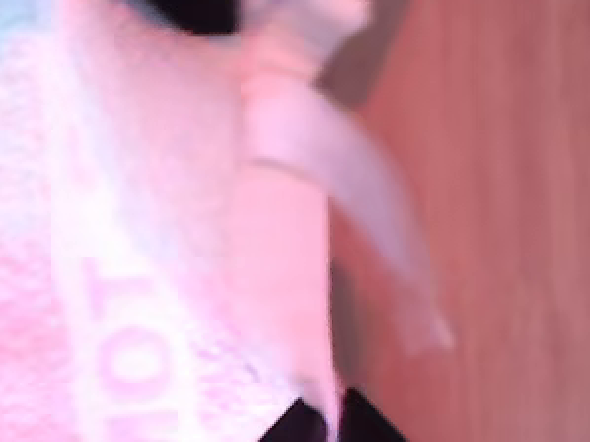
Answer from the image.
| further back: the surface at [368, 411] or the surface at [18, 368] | surface at [18, 368] |
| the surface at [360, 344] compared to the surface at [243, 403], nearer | surface at [243, 403] |
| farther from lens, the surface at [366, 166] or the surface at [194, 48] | surface at [366, 166] |
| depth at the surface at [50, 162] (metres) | 0.171 |
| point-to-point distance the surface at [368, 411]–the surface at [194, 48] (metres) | 0.071 |
